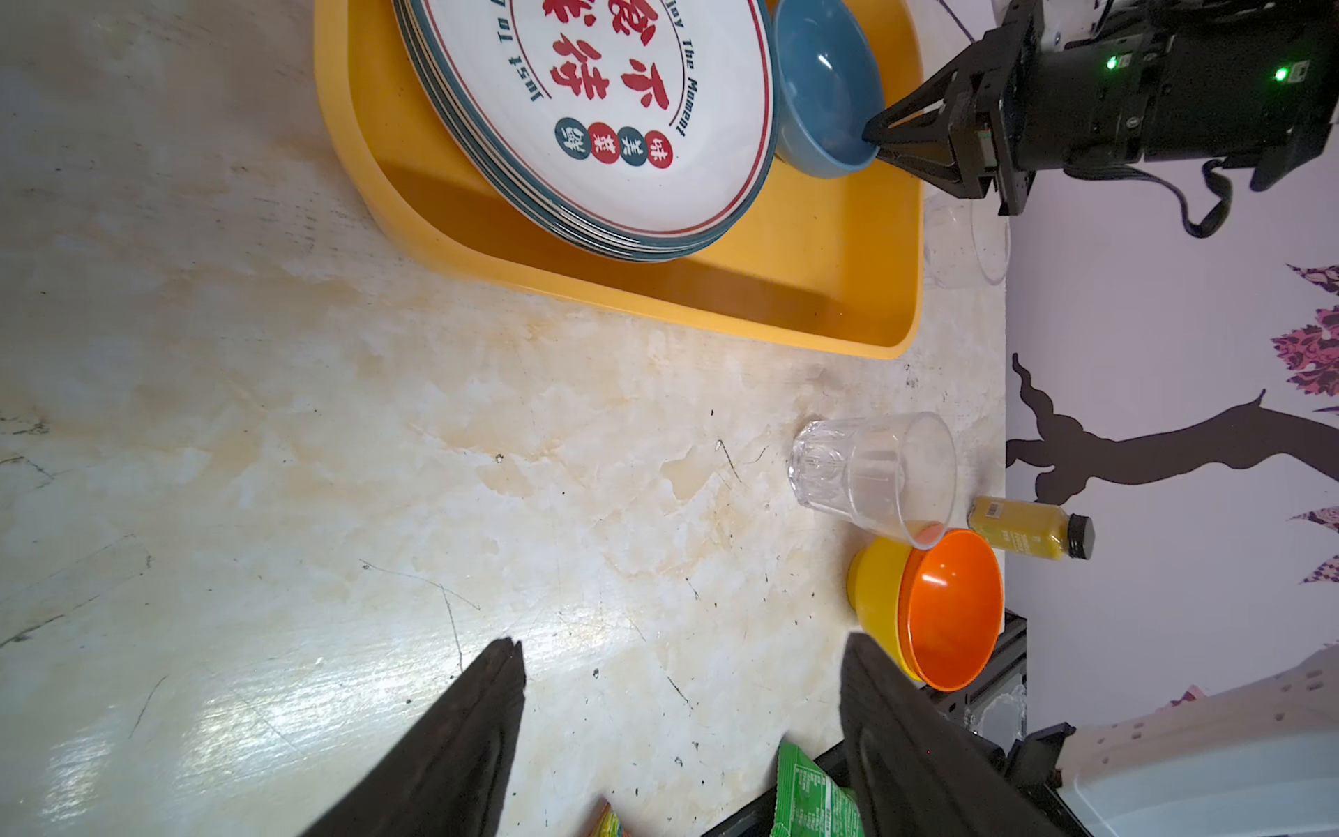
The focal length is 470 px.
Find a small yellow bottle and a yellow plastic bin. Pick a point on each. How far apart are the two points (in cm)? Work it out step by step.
Small yellow bottle: at (1039, 530), depth ~ 49.8 cm
Yellow plastic bin: at (811, 277), depth ~ 37.2 cm
Gap in the image plane ~ 35.7 cm
Depth gap = 49.8 - 37.2 = 12.6 cm
Distance = sqrt(gap in the image plane**2 + depth gap**2) = sqrt(35.7**2 + 12.6**2) = 37.9 cm
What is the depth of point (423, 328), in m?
0.21
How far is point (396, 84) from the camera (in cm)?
20.0
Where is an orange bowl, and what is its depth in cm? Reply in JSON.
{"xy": [950, 597], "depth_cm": 39.4}
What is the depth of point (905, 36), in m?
0.34
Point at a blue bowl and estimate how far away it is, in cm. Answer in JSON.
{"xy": [830, 100], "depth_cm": 34.1}
